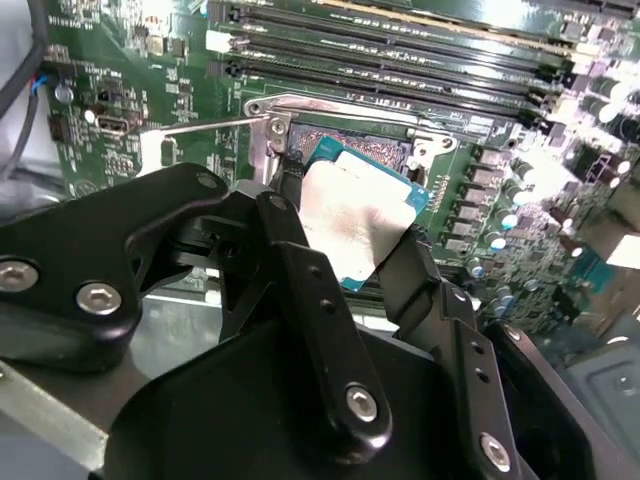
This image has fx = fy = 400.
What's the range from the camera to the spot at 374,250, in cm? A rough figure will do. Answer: 15 cm
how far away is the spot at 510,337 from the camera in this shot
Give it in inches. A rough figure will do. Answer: 4 in
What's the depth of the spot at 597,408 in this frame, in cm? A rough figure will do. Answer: 19 cm
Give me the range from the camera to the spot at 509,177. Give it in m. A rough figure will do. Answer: 0.20 m
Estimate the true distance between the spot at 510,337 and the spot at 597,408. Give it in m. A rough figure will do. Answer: 0.13 m
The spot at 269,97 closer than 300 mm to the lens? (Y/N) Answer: Y
